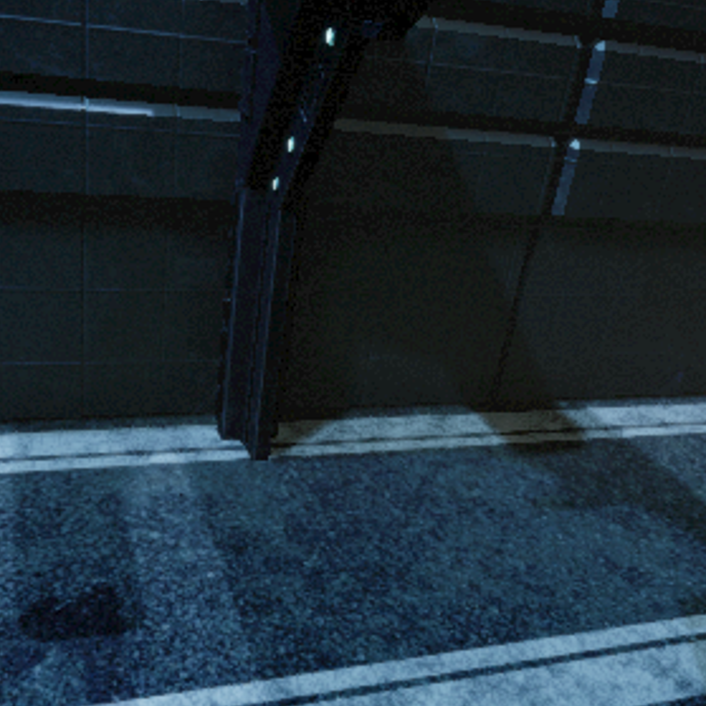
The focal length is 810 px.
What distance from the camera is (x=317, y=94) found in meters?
5.95

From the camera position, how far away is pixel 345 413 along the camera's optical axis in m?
9.02

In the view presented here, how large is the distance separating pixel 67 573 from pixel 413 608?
104 inches

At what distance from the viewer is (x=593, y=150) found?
858cm

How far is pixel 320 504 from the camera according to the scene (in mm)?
7263

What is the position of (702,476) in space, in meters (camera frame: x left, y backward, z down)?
(-3.73, -8.89, 1.37)

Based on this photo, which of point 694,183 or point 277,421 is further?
point 694,183

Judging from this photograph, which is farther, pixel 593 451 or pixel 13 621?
pixel 593 451

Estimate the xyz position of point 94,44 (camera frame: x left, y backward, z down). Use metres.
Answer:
(2.07, -6.51, -2.43)

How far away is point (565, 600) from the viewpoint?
652 centimetres

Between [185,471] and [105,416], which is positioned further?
[105,416]

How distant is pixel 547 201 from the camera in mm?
8857

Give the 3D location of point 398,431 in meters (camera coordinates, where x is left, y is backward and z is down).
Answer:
(-0.47, -8.82, 0.88)

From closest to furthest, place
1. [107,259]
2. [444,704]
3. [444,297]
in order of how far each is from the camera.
[444,704] → [107,259] → [444,297]

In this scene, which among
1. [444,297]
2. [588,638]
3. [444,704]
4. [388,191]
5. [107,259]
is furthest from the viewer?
[444,297]

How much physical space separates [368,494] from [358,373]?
69.1 inches

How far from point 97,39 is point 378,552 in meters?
4.73

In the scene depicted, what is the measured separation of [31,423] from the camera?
7.80 metres

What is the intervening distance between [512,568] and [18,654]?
395cm

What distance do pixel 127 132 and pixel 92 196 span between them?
2.04ft

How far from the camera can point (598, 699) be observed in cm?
558

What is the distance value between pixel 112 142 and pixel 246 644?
4.23m

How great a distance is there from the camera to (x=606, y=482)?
8.46 metres
